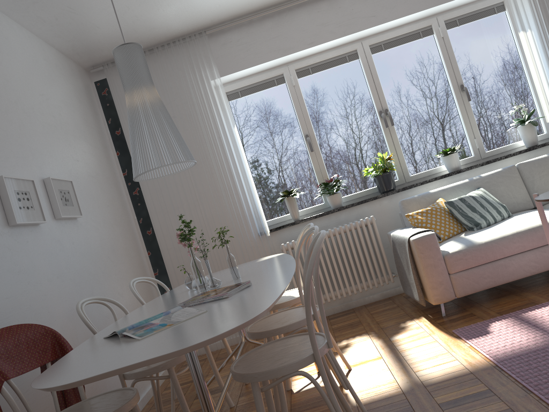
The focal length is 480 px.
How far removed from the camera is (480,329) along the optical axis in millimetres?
2853

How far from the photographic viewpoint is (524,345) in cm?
245

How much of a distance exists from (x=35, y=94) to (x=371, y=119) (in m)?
2.96

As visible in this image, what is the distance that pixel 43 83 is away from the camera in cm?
352

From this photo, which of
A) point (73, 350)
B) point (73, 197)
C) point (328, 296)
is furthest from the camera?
point (328, 296)

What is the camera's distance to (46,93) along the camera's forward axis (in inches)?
138

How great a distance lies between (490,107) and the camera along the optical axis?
465 centimetres

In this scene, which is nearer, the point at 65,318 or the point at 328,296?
the point at 65,318

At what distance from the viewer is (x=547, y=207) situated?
3.88 metres

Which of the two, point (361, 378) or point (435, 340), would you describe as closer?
point (361, 378)

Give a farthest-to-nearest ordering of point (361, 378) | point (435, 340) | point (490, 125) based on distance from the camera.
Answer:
1. point (490, 125)
2. point (435, 340)
3. point (361, 378)

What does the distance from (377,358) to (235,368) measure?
139cm

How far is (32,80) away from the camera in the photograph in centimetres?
335

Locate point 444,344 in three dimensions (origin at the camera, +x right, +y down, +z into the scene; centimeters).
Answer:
(101, 78, 284)

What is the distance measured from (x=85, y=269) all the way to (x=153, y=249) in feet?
4.28

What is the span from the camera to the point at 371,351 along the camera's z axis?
3.12 m

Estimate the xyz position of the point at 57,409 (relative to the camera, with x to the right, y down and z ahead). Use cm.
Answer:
(-91, 82, 200)

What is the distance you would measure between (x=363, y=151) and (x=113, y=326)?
10.6ft

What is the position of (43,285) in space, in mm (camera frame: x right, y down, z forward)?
(-1313, 402, 2698)

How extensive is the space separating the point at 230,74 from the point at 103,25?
3.91 feet

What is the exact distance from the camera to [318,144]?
4.69m

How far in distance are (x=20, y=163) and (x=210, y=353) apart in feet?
5.36

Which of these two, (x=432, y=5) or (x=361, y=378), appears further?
(x=432, y=5)
